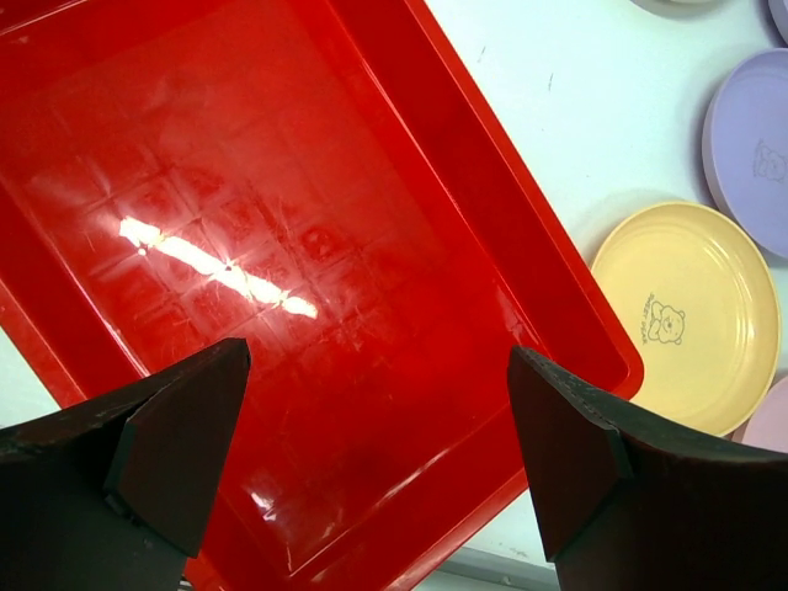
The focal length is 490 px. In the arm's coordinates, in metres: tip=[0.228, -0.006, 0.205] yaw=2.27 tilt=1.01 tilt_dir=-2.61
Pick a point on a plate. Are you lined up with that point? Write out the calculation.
Plate: pixel (685, 280)
Where the gripper would land if lowered vertically: (312, 350)
Offset right in the image ≈ 0.322 m
Offset up in the image ≈ 0.064 m
Image right, in the arm's axes = (cos(yaw), sin(yaw)) = (cos(2.27), sin(2.27)) = (-0.644, 0.765)
Image up, in the arm's axes = (-sin(yaw), cos(yaw)) = (-0.765, -0.644)
Move = offset right × image right + offset up × image up = 0.322 × (-0.644, 0.765) + 0.064 × (-0.765, -0.644) = (-0.256, 0.205) m
New position = tip + move = (0.228, -0.006) + (-0.256, 0.205) = (-0.028, 0.199) m
Length of the move = √((-0.256)² + 0.205²) = 0.328 m
Lined up (within 0.02 m)? 0.328 ≥ 0.02, so no
